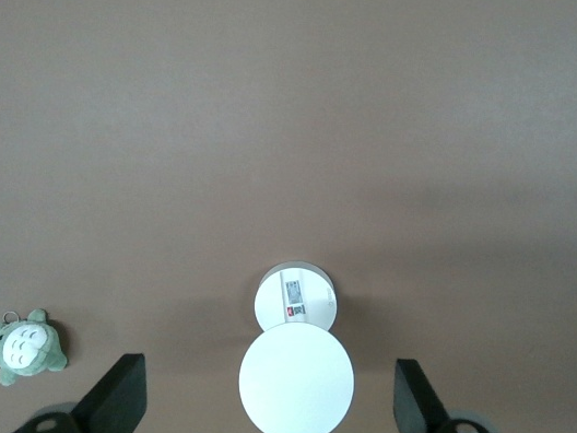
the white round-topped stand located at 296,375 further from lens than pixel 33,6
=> no
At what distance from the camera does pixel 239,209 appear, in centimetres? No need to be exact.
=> about 62 cm
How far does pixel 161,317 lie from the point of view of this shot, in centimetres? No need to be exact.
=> about 65 cm
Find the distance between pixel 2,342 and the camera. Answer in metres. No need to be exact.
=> about 0.62 m
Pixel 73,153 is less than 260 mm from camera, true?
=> no
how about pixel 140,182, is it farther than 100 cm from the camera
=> no
